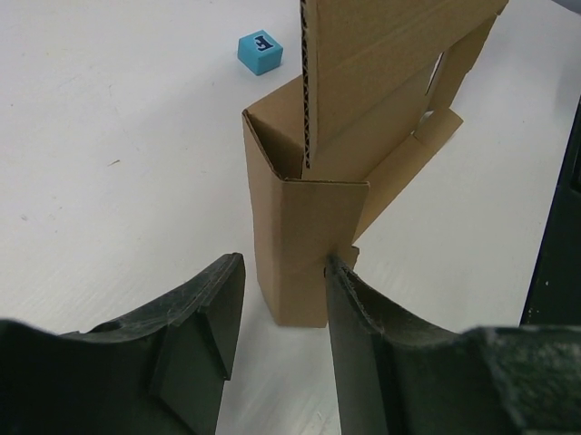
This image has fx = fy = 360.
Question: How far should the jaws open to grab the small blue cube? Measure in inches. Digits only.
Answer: 1.5

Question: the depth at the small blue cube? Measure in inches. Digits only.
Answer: 12.0

